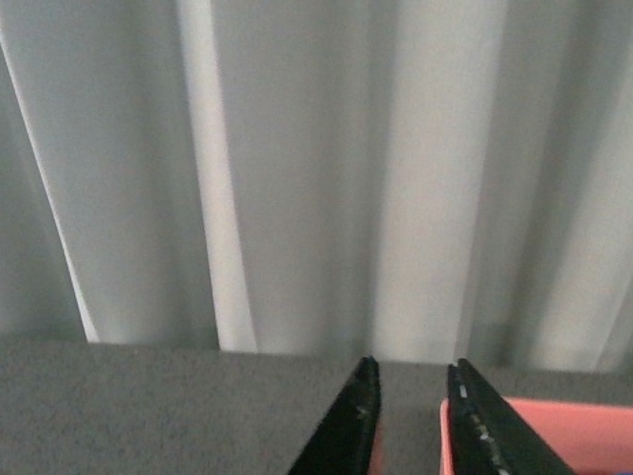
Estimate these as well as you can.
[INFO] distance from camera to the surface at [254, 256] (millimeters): 493
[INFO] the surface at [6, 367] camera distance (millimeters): 548
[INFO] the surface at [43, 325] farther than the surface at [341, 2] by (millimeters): 219
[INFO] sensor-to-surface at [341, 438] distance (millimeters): 75
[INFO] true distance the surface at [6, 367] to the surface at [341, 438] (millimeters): 572
